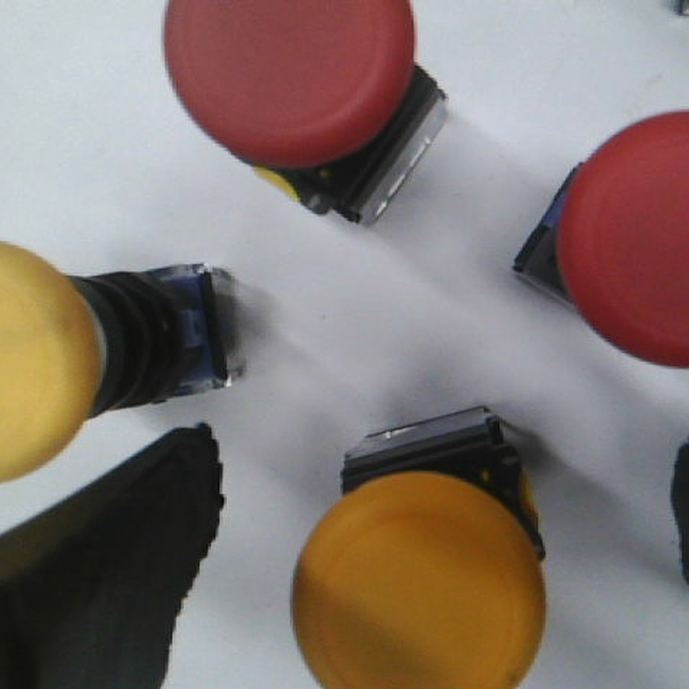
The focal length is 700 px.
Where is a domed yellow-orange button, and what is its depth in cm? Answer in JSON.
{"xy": [418, 589], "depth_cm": 10.4}
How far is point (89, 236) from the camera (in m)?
0.181
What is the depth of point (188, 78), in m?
0.105
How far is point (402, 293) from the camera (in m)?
0.179
